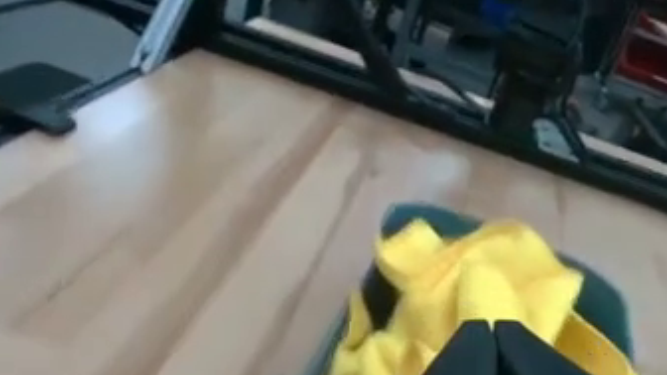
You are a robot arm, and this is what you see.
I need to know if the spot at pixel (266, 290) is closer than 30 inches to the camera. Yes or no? Yes
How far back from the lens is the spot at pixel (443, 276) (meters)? 0.313 meters
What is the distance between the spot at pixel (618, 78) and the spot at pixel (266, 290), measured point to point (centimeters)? 348.8 centimeters
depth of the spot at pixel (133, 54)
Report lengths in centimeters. 67.4 centimeters
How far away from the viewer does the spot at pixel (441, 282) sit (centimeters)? 31.0 centimeters
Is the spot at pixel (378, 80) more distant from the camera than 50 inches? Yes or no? No
